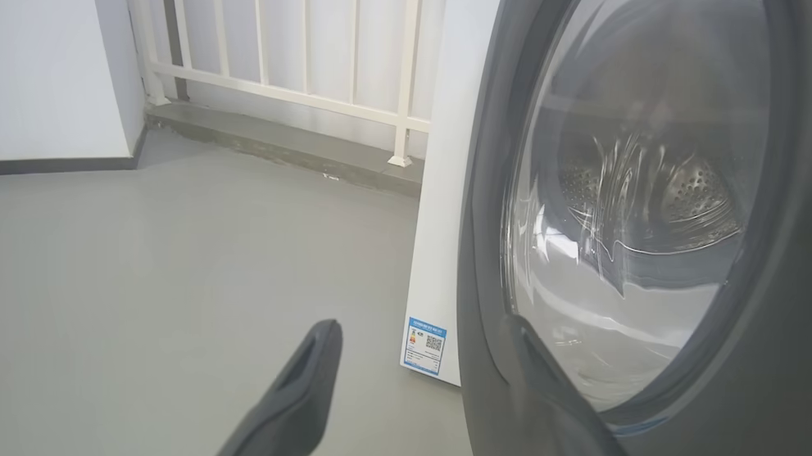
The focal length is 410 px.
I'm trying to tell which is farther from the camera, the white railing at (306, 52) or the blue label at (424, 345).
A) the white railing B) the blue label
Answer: A
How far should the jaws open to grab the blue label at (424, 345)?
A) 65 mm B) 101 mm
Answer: A
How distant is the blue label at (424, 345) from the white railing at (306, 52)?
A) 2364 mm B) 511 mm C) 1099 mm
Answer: C
